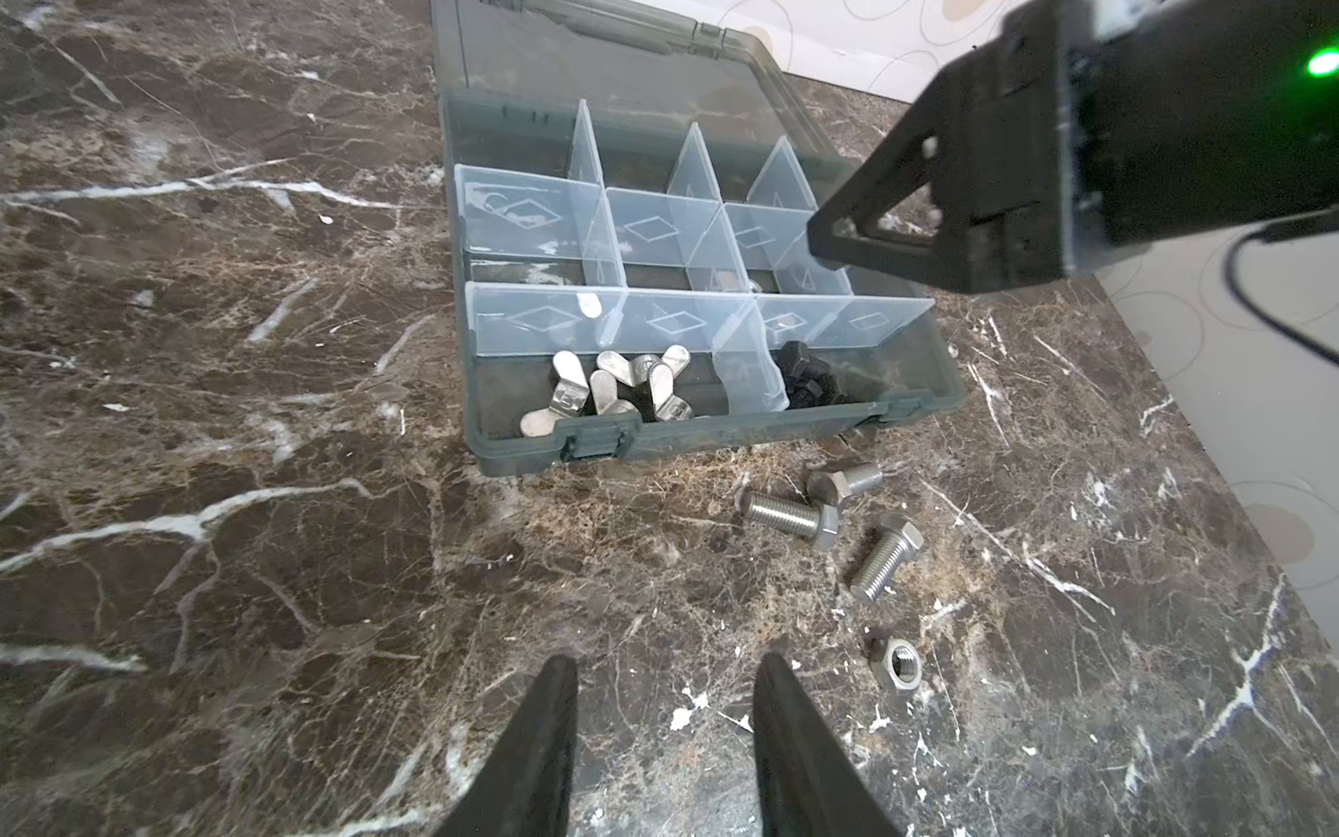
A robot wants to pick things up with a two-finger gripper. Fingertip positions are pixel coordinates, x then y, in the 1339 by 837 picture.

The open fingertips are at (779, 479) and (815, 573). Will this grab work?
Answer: Yes

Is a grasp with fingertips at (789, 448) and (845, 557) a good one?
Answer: No

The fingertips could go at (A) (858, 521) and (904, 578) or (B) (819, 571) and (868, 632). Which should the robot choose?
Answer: A

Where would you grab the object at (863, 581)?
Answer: [[850, 539], [902, 588]]

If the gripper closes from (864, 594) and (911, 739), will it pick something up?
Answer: No

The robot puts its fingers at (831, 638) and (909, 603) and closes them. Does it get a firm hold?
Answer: No

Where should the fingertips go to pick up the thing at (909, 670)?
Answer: [[882, 617], [897, 714]]

